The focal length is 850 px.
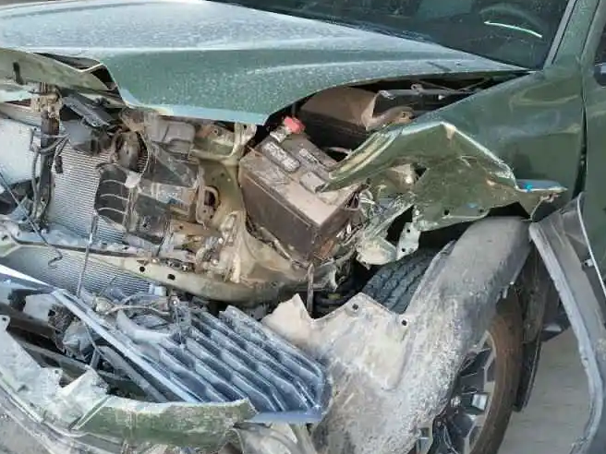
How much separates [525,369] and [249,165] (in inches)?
46.9

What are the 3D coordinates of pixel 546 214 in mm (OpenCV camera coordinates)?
(736, -38, 2551)

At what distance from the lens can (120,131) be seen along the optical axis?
2.64 m

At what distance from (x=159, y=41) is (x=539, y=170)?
3.96ft

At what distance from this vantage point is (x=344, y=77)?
2.30 meters

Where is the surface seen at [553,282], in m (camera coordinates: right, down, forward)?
(0.74, 0.16, 2.49)

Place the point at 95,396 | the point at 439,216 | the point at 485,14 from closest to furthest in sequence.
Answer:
the point at 95,396
the point at 439,216
the point at 485,14

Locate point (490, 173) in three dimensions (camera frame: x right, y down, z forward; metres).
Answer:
(0.50, -0.14, 2.25)

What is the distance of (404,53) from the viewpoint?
267cm

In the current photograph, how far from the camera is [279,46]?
2.56 m

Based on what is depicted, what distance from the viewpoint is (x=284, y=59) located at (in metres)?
2.43

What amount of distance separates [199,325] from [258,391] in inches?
13.3

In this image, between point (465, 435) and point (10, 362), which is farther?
point (465, 435)

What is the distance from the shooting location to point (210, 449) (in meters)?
2.03

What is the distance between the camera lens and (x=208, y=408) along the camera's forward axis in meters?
1.93

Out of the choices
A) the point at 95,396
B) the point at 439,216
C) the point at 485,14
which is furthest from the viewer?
the point at 485,14

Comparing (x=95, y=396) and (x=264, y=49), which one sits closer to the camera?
(x=95, y=396)

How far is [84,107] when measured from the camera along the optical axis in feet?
8.40

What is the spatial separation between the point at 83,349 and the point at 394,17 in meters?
1.71

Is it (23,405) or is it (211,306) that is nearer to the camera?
(23,405)

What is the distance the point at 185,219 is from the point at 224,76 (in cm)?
46

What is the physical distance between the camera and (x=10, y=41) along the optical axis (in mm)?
2459

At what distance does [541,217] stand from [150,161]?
118 centimetres
